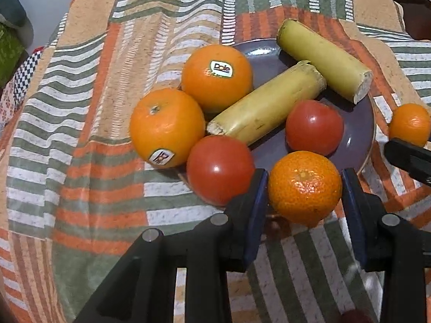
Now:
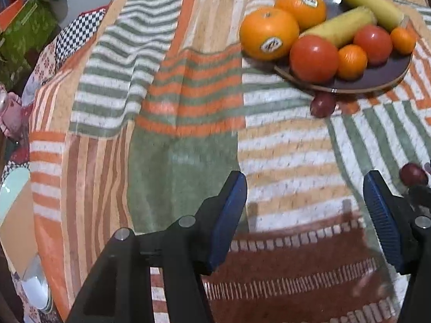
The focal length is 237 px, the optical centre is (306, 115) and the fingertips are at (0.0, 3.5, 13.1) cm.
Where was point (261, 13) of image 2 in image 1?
[149, 105]
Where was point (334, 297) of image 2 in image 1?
out of view
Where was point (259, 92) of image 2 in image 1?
[163, 211]
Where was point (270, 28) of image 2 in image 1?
[159, 131]
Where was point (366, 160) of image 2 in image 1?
[295, 306]
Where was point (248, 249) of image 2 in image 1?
out of view
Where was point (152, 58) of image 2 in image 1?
[64, 146]
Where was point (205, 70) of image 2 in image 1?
[113, 166]
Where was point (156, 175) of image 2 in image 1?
[80, 301]
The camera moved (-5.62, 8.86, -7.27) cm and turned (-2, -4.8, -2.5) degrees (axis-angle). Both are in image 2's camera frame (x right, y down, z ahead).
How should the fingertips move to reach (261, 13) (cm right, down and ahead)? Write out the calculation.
Same point in image 1: (149, 105)
Lens distortion: too large to triangulate
Depth by eye ~ 22.5 cm
Right of the camera ~ -4.7 cm
Down from the camera ~ -10.4 cm
Offset = (right, down, depth) - fingertips = (-4.7, -10.4, 22.5) - (0.0, 3.5, 13.1) = (-4.7, -13.9, 9.4) cm
Would the fingertips close on that exact spot? no
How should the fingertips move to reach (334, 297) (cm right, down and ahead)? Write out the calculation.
Same point in image 1: out of view, so can't triangulate
Depth by eye ~ 12.5 cm
Right of the camera ~ 1.9 cm
Down from the camera ~ 12.4 cm
Offset = (right, down, depth) - fingertips = (1.9, 12.4, 12.5) - (0.0, 3.5, 13.1) = (1.9, 8.9, -0.6) cm
Would the fingertips close on that exact spot? no
